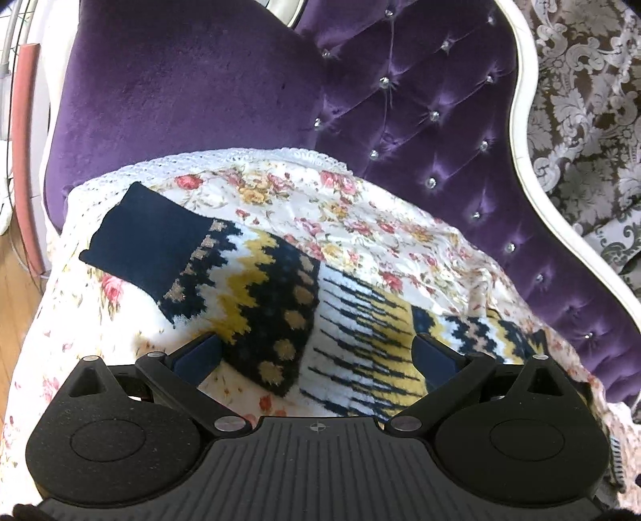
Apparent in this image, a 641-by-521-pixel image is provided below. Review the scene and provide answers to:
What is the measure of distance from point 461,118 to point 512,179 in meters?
0.14

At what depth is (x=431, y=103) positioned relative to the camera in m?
0.38

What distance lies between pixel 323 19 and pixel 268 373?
403mm

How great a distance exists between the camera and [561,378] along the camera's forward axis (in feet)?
0.21

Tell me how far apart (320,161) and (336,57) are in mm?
150

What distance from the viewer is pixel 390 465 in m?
0.05

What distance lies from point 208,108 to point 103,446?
27.0 centimetres

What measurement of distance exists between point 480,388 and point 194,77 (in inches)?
11.26

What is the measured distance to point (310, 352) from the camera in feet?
0.52

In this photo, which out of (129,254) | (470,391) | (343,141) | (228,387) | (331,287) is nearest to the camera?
(470,391)

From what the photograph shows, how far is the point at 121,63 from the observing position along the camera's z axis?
14.9 centimetres

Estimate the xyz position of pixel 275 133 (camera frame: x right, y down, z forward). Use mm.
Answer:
(-49, -158, 324)

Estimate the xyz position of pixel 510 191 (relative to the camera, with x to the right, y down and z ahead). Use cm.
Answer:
(32.8, -12.8, 41.7)

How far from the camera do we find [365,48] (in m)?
0.32

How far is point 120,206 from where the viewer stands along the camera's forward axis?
16.7 centimetres

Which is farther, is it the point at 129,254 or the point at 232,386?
the point at 129,254

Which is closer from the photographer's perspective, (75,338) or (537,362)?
(537,362)

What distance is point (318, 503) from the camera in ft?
0.13

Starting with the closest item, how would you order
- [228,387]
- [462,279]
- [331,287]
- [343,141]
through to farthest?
[228,387] → [331,287] → [462,279] → [343,141]

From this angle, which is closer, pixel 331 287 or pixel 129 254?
pixel 129 254

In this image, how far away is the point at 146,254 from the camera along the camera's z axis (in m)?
0.16

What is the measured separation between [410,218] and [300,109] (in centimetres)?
20.0

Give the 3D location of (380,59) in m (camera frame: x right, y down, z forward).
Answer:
(0.090, -0.288, 0.335)
